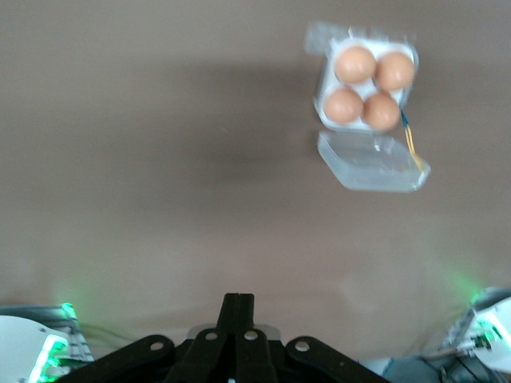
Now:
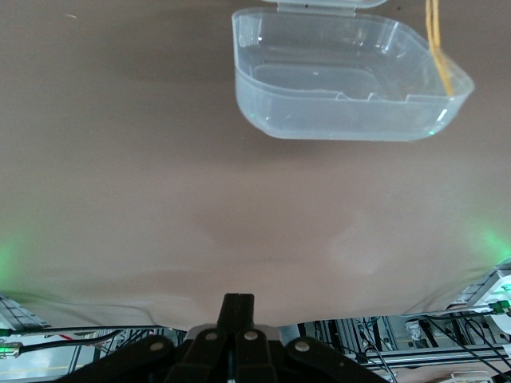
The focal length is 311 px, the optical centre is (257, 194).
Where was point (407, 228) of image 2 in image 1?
[401, 267]
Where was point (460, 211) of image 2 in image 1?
[436, 254]
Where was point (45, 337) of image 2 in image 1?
hidden
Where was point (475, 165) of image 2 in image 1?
[441, 219]
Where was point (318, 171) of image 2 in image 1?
[343, 221]
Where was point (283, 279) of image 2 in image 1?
[307, 315]
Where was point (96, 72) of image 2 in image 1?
[227, 157]
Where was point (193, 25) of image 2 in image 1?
[286, 136]
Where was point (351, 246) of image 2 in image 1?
[361, 283]
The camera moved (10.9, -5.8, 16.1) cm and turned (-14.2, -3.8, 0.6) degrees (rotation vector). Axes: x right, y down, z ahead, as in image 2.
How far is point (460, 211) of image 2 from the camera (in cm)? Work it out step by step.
In image 1: (436, 254)
Lens distortion: small
Without the rotation = (436, 254) rotated by (14.2, 3.8, -0.6) degrees = (462, 175)
Parallax in y = 175 - 211 = -36 px
Pixels from centre = 175 - 194 = -19 px
Depth = (focal length * move down - pixels from centre * move ahead) / parallax = (311 * (-5.8) - (-19) * 16.1) / (-36) = (-1803.8 - (-305.9)) / (-36) = -1497.9 / (-36) = 41.6 cm
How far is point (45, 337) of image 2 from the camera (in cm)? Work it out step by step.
In image 1: hidden, so can't triangulate
Depth: about 60.4 cm
